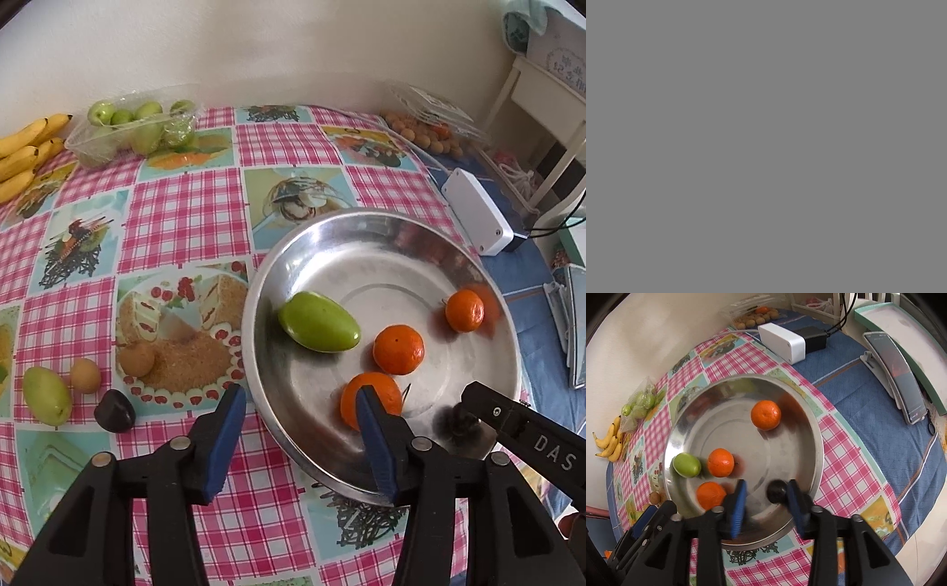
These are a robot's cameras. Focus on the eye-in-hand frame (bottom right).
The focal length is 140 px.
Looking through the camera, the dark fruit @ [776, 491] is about 13 cm away.
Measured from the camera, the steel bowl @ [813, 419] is 14 cm away.
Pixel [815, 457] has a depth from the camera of 13 cm.
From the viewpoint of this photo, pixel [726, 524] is 7 cm away.
